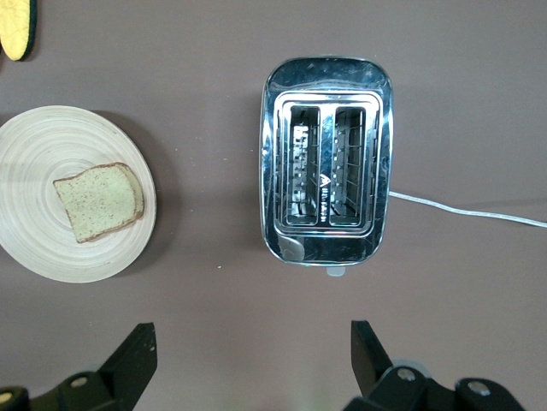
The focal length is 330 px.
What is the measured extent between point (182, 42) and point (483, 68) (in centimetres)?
48.8

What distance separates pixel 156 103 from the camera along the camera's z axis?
1.828 ft

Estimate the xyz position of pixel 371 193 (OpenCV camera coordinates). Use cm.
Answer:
(11.5, -1.5, 39.7)

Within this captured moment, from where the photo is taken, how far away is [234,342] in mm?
630

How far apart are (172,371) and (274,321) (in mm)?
231

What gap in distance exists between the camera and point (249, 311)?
617 millimetres

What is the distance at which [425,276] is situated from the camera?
23.28 inches

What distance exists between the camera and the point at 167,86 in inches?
21.70

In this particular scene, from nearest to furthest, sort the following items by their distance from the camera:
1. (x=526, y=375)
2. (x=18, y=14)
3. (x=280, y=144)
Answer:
(x=280, y=144) → (x=18, y=14) → (x=526, y=375)

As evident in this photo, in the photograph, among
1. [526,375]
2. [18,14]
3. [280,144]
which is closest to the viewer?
[280,144]

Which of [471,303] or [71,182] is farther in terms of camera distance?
[471,303]

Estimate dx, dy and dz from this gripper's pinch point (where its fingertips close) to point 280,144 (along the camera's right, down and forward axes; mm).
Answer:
(17, -132, 220)

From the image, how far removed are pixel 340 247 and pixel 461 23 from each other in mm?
415

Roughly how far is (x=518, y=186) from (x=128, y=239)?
0.67 metres

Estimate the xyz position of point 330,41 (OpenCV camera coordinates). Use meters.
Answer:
(0.088, -0.265, 0.528)

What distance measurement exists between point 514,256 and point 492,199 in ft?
0.37

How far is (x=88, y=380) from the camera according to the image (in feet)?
0.34

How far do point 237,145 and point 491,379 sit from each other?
644 mm

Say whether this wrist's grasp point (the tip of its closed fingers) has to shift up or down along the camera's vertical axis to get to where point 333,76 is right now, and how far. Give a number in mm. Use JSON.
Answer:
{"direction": "up", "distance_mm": 204}

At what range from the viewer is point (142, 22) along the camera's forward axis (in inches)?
21.02

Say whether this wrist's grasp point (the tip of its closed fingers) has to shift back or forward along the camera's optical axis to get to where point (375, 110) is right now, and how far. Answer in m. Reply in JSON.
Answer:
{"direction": "forward", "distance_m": 0.211}

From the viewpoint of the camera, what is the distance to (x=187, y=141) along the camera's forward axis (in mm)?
567

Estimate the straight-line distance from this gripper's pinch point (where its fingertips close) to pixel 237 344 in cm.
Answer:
51.3

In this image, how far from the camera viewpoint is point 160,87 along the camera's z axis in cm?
55.2

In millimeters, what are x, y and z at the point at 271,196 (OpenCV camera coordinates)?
(-5, -12, 395)

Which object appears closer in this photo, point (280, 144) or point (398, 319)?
point (280, 144)

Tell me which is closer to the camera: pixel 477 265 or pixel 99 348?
pixel 477 265
